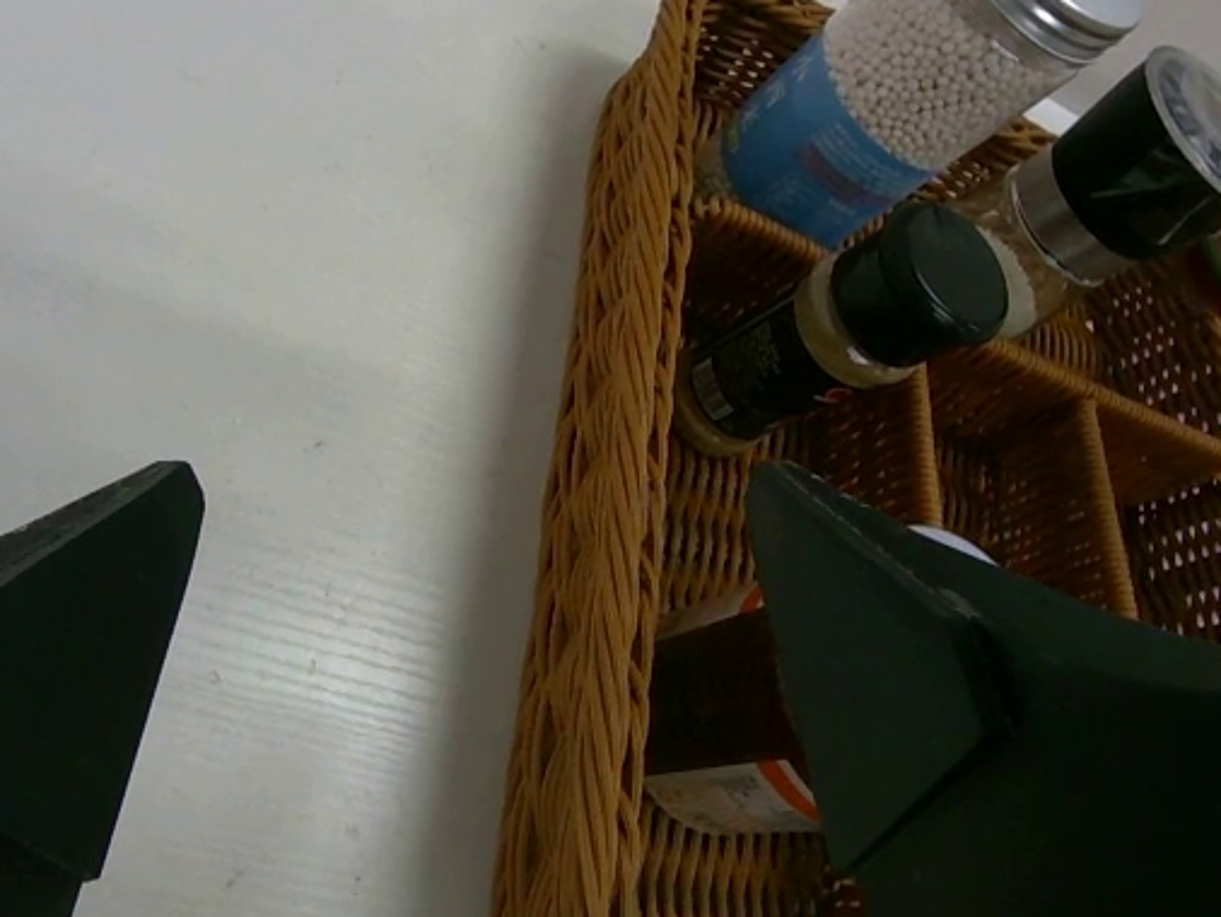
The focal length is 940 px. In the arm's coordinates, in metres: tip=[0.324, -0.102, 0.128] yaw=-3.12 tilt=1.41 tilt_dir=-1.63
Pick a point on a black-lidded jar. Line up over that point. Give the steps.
Black-lidded jar: at (915, 293)
Going straight down, the gripper lands at: (278, 645)
Error right in the image: about 0.121 m
Error up in the image: about 0.073 m
Image right, in the arm's axes = (cos(yaw), sin(yaw)) = (cos(-3.12), sin(-3.12)) = (-1.000, -0.022)
Image up, in the arm's axes = (-sin(yaw), cos(yaw)) = (0.022, -1.000)
Move = error right * image right + error up * image up = 0.121 * (-1.000, -0.022) + 0.073 * (0.022, -1.000) = (-0.119, -0.076) m
New position = tip + move = (0.324, -0.102) + (-0.119, -0.076) = (0.205, -0.178) m
Distance to move = sqrt((-0.119)^2 + (-0.076)^2) = 0.141 m
Already lined up (within 0.02 m)? 0.141 >= 0.02, so no
